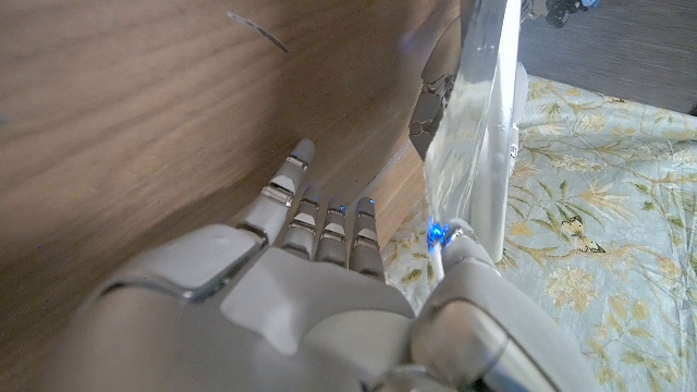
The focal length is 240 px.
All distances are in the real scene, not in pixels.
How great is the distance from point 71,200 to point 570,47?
7.698ft

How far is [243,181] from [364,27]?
0.461ft

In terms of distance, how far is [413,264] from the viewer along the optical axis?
534mm

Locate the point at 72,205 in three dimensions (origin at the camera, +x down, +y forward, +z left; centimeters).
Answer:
(0.0, 9.1, 10.6)

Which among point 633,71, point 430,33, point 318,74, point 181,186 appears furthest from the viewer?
point 633,71

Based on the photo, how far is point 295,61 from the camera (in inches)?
5.80

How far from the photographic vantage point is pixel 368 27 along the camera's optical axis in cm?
19.0

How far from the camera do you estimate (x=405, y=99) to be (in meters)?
0.31

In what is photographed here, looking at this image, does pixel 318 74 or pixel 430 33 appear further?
pixel 430 33

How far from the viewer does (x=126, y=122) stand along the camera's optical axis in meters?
0.09

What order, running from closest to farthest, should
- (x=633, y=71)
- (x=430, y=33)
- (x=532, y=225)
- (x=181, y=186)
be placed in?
(x=181, y=186)
(x=430, y=33)
(x=532, y=225)
(x=633, y=71)

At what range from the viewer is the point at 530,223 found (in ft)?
1.79

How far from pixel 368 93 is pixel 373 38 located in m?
0.04

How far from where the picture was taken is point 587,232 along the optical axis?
0.51 metres

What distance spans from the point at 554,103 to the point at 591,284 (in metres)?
0.74

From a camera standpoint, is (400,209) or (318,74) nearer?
(318,74)

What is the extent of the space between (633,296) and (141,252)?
695 mm

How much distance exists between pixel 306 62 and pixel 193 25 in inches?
2.69

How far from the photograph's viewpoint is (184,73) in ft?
0.34

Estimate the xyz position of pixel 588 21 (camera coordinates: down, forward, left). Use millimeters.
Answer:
(-1078, 1545, -1505)

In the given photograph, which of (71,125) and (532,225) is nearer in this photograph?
(71,125)

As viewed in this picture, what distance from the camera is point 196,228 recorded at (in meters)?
0.14

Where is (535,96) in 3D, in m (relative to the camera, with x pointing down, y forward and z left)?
(-0.385, 0.937, -0.706)
